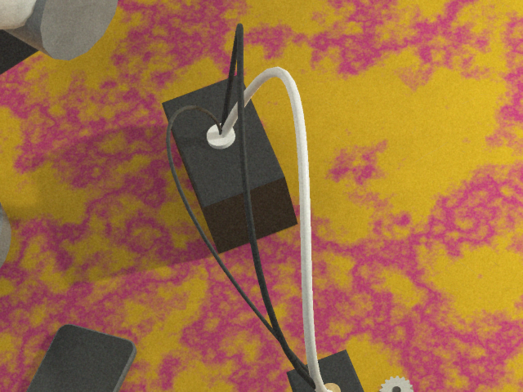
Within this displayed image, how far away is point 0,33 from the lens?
3.087m

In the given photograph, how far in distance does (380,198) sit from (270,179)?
12.0 cm

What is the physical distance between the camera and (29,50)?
3.054 metres

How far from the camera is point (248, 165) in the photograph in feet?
5.114

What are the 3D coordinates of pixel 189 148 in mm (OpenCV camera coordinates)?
(-64, -43, 1581)

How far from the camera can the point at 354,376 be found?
4.533ft

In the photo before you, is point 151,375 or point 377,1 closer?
point 151,375

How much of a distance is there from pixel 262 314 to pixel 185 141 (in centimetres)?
16.9

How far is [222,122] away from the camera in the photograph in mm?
1564

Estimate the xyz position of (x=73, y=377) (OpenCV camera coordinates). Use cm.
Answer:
(-16.3, 15.8, 154.7)

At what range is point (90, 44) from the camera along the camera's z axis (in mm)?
1667

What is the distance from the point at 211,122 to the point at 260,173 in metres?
0.077

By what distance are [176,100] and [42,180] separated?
0.547 feet

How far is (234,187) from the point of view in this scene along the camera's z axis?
1.547 m

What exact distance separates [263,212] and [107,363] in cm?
19.1

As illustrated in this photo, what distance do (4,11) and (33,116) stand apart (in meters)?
0.195

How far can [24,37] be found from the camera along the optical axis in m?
1.630

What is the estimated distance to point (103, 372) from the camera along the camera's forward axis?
1545 mm

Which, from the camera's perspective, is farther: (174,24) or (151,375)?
(174,24)

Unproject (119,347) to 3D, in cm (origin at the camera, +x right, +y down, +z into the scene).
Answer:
(-12.4, 13.3, 155.7)
